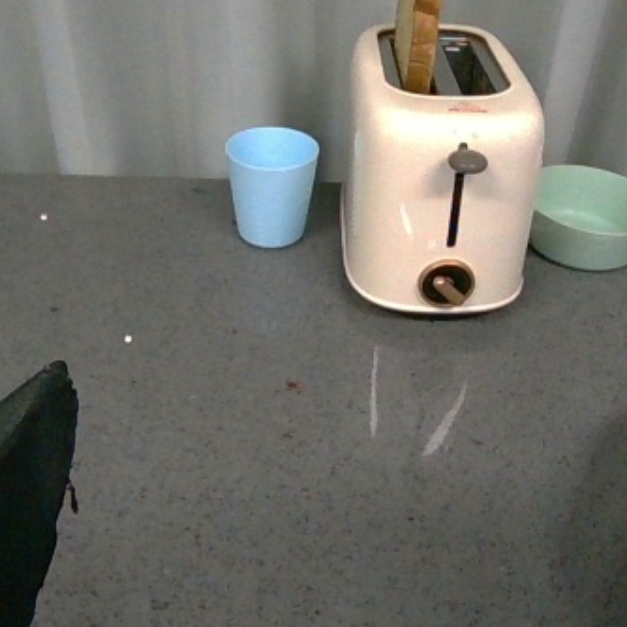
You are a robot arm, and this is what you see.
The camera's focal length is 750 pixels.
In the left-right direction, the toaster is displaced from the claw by 7.3 centimeters to the right.
